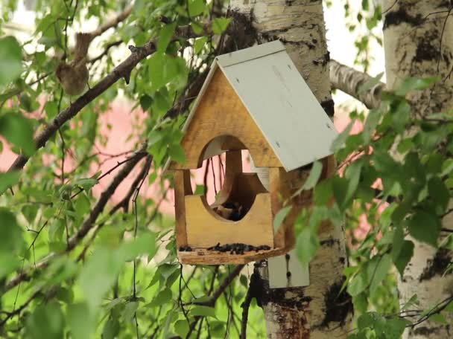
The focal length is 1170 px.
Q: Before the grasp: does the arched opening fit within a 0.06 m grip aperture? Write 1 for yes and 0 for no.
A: 0
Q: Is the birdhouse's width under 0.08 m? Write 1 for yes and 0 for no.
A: 0
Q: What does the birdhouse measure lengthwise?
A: About 0.29 m.
